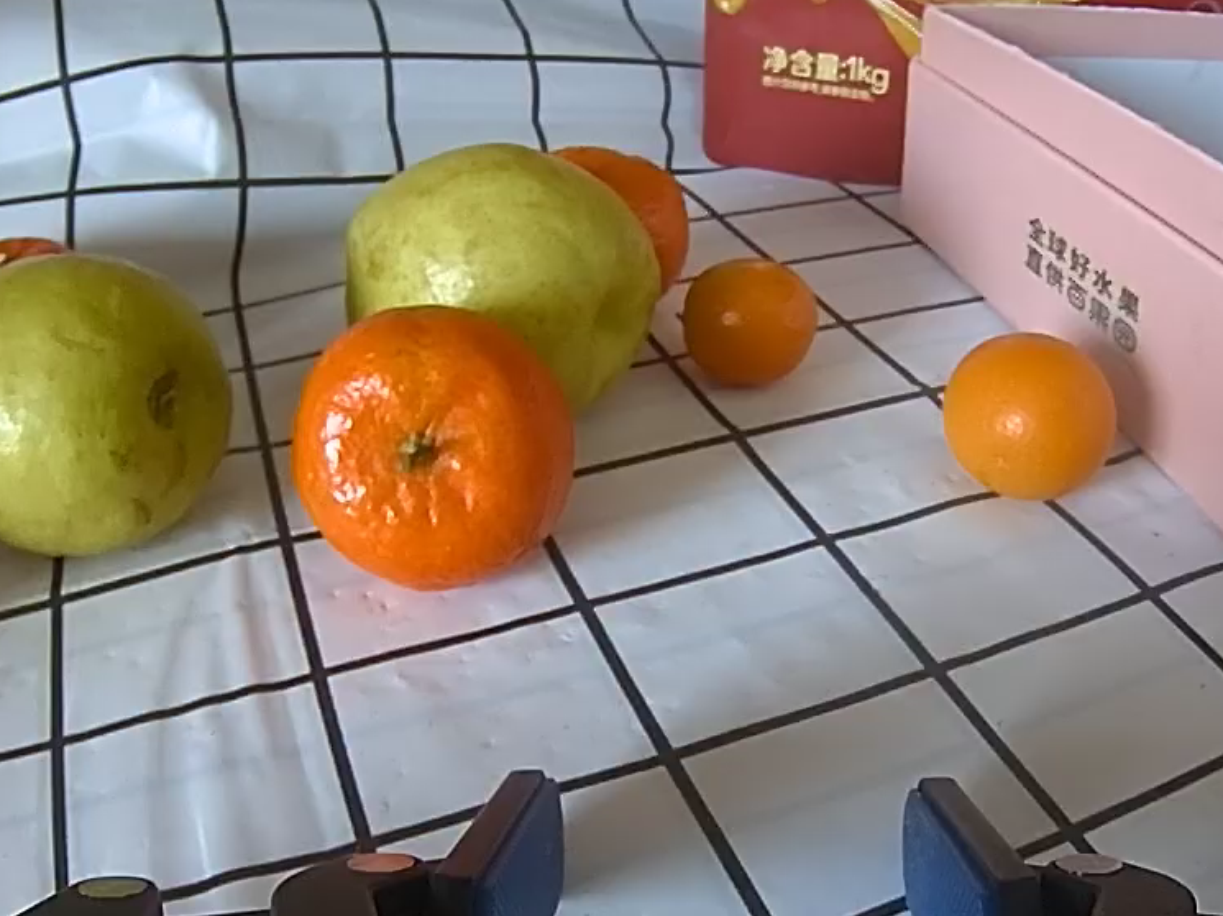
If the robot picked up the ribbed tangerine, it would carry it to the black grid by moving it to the left in the frame.
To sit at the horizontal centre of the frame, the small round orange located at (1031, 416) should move left.
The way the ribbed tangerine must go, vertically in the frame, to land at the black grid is down.
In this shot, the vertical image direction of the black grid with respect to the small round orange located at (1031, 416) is down.
